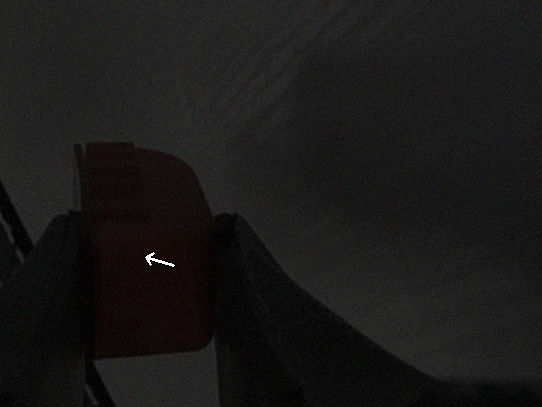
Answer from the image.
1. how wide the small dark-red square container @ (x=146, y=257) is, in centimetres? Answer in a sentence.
The width across the small dark-red square container @ (x=146, y=257) works out to 2cm.
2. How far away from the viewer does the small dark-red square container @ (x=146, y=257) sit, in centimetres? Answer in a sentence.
The z-distance from the camera to the small dark-red square container @ (x=146, y=257) is 13cm.
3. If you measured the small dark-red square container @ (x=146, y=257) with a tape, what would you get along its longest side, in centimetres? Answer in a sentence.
The estimated length of the small dark-red square container @ (x=146, y=257) is 4cm.
